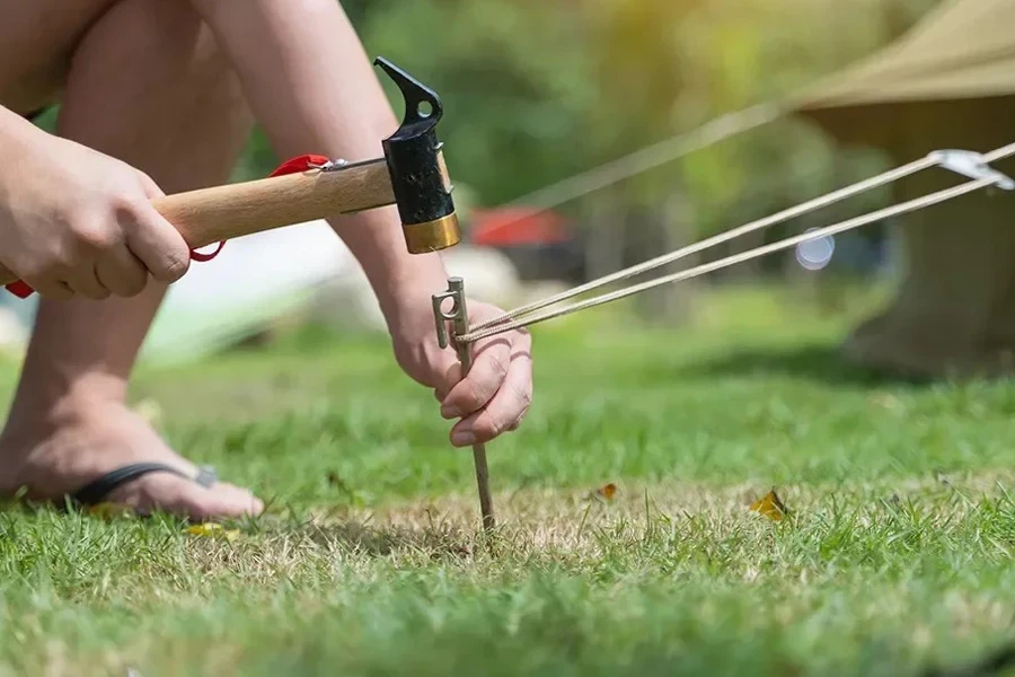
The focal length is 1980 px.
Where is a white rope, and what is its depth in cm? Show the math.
Location: (721, 238)
Endpoints: (474, 330), (934, 160)
Size in pixels = √((934 − 474)² + (330 − 160)²) = 490 px
Real size ≈ 33.0 cm
Depth = focal length × real size ÷ size in pixels = 1980 × 33.0 ÷ 490 = 133.3 cm
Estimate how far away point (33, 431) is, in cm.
148.8
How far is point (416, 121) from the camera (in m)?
1.20
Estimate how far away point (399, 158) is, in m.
1.20
